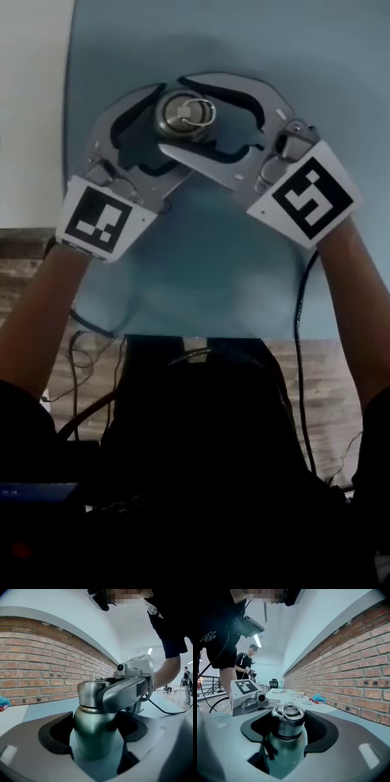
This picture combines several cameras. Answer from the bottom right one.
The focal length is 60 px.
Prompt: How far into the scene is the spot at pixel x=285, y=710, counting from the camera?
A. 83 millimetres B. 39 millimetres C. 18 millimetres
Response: A. 83 millimetres

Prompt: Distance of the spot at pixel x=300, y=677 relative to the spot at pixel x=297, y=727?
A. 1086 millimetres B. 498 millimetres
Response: A. 1086 millimetres

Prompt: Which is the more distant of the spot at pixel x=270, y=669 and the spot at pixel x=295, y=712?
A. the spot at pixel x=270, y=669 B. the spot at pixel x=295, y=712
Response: A. the spot at pixel x=270, y=669

